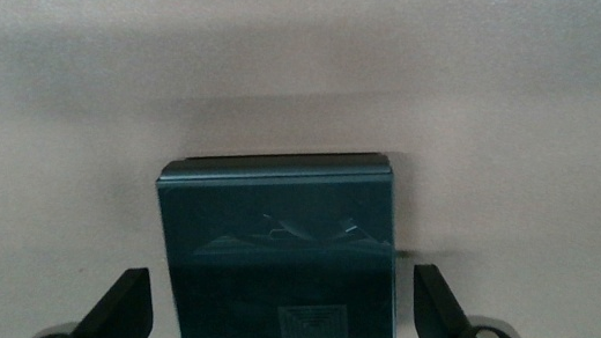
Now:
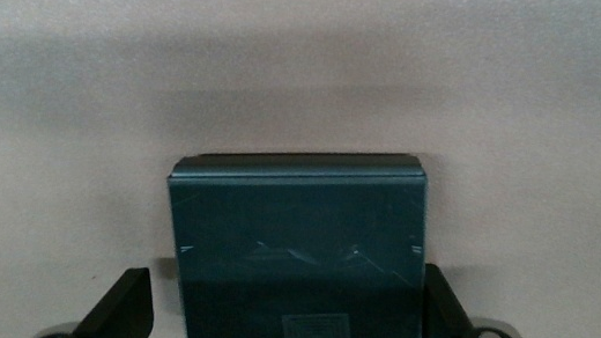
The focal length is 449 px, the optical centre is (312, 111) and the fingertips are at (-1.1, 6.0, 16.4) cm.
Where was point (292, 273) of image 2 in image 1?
[277, 267]
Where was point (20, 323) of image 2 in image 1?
[11, 314]
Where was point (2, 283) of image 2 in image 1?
out of view
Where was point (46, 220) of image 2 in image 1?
[37, 213]
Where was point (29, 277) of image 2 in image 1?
[20, 269]
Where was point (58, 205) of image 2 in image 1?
[49, 199]
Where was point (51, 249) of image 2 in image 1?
[41, 240]
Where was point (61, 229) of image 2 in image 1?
[52, 222]
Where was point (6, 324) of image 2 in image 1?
out of view
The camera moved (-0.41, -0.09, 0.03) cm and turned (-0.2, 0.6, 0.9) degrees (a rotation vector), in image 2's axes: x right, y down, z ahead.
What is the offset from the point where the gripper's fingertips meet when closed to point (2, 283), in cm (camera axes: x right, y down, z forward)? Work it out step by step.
Same point in image 1: out of view, so can't triangulate
Depth by eye ~ 15.3 cm
Right of the camera = (x - centre x) * depth / focal length = (2 - 312) * 15.3 / 449 = -10.6 cm
Down from the camera = (y - centre y) * depth / focal length = (283 - 111) * 15.3 / 449 = 5.9 cm
From the fingertips = (right, down, depth) - fingertips = (-10.6, 5.9, 15.3) - (-1.1, 6.0, 16.4) = (-9.5, -0.1, -1.1) cm
Between the fingers? no
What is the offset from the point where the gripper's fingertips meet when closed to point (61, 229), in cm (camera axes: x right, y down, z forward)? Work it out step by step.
Same point in image 1: (52, 222)
Lens distortion: small, but the point shifts too little to triangulate reliably
Depth by eye ~ 14.7 cm
Right of the camera = (x - centre x) * depth / focal length = (61 - 312) * 14.7 / 449 = -8.2 cm
Down from the camera = (y - centre y) * depth / focal length = (229 - 111) * 14.7 / 449 = 3.9 cm
From the fingertips = (right, down, depth) - fingertips = (-8.2, 3.9, 14.7) - (-1.1, 6.0, 16.4) = (-7.1, -2.1, -1.7) cm
Between the fingers? no
